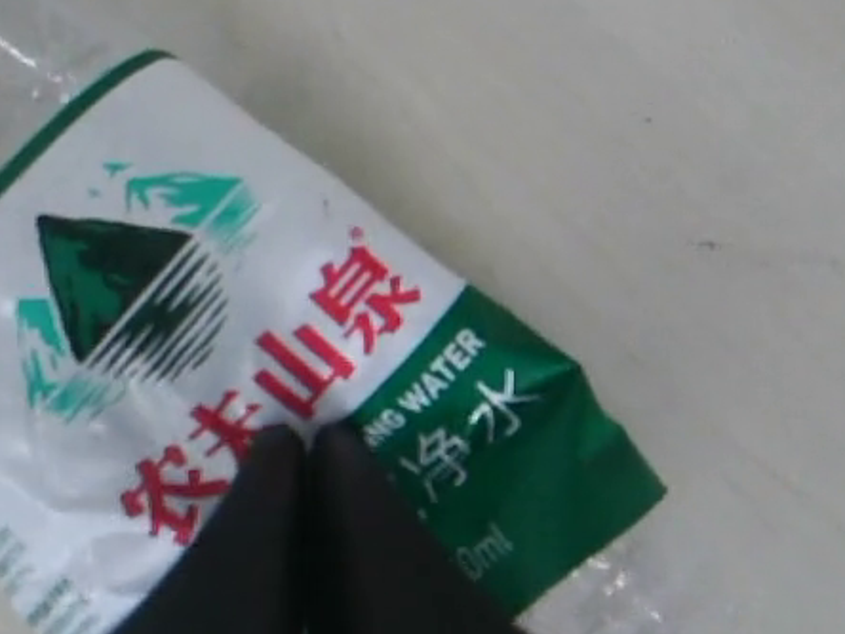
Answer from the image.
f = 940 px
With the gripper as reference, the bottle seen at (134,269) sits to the left.
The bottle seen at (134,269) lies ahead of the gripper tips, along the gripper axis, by 1.0 centimeters.
